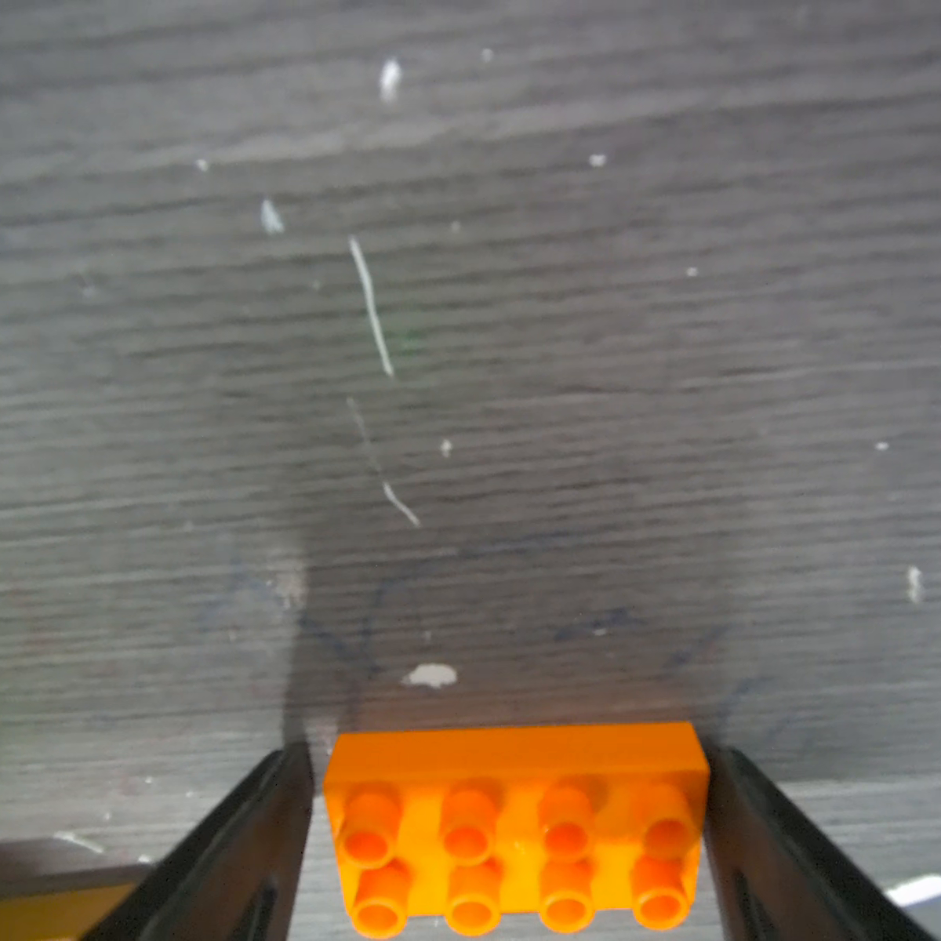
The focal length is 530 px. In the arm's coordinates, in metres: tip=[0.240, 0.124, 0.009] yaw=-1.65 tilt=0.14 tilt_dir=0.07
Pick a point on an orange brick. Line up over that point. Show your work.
Orange brick: pixel (516, 821)
Where the gripper would land: (525, 774)
Gap right in the picture ≈ -0.001 m
Gap up in the picture ≈ 0.000 m
Picture right, in the arm's axes = (cos(yaw), sin(yaw)) = (cos(-1.65), sin(-1.65)) = (-0.079, -0.997)
Picture up, in the arm's axes = (-sin(yaw), cos(yaw)) = (0.997, -0.079)
Move = gap right × picture right + gap up × picture up = -0.001 × (-0.079, -0.997) + 0.000 × (0.997, -0.079) = (0.000, 0.001) m
Goal = tip + move = (0.240, 0.124) + (0.000, 0.001) = (0.240, 0.125) m
Length of the move = √(0.000² + 0.001²) = 0.001 m
Lined up already (within 0.02 m)? 0.001 < 0.02, so yes
